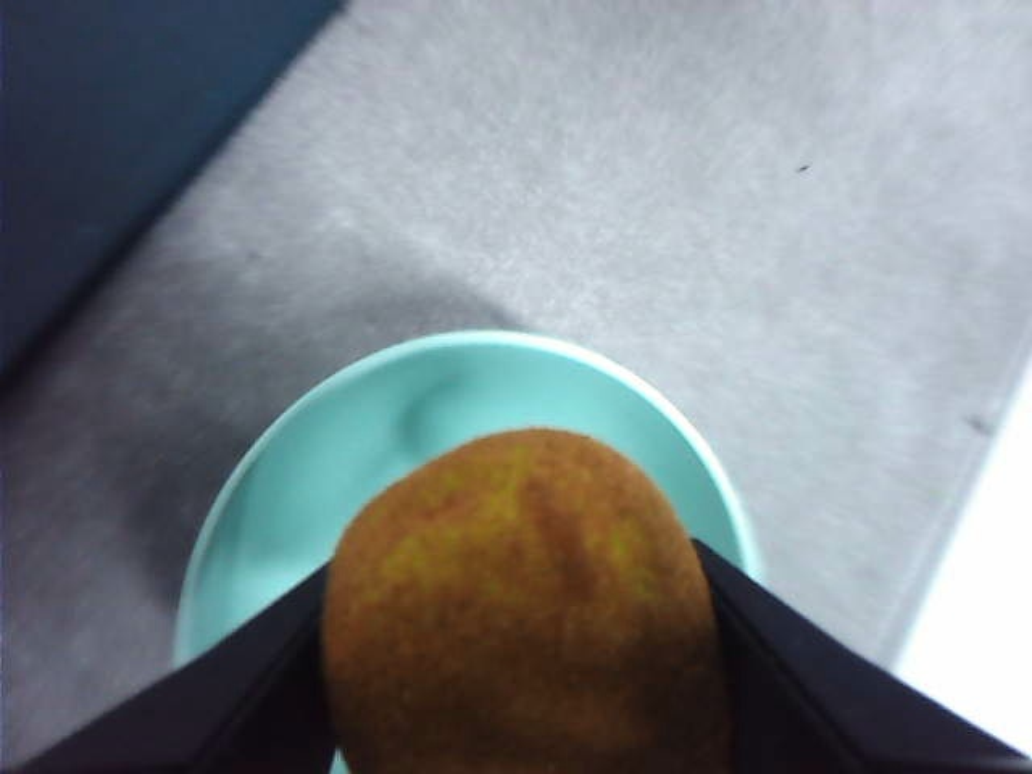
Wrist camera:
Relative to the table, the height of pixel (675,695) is 12.9 cm.
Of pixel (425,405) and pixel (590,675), pixel (590,675) is higher.
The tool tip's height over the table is 8.8 cm.
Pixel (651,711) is 13.0 cm above the table.
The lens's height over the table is 21.1 cm.
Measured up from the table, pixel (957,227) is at 0.0 cm.
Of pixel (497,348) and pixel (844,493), pixel (497,348) is higher.
